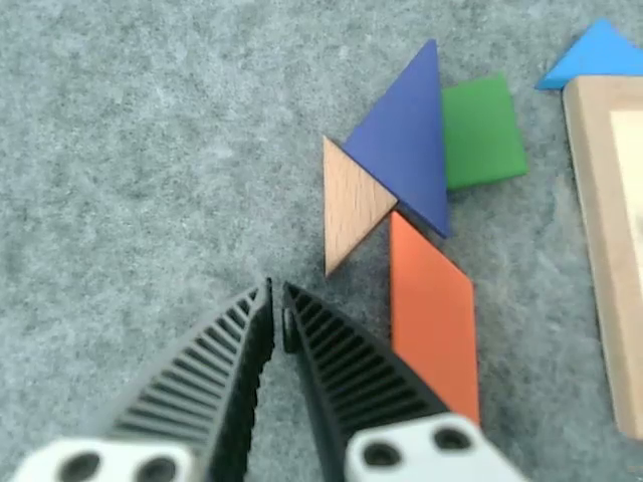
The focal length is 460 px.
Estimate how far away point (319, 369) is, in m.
0.094
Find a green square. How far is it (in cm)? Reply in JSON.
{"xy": [481, 132], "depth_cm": 14.3}
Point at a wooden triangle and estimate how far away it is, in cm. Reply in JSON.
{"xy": [351, 201], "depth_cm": 13.5}
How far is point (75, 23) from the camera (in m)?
0.159
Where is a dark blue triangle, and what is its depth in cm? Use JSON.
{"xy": [407, 151], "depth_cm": 13.6}
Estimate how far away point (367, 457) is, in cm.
7.1
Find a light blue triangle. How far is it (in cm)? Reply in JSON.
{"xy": [592, 55], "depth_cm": 15.4}
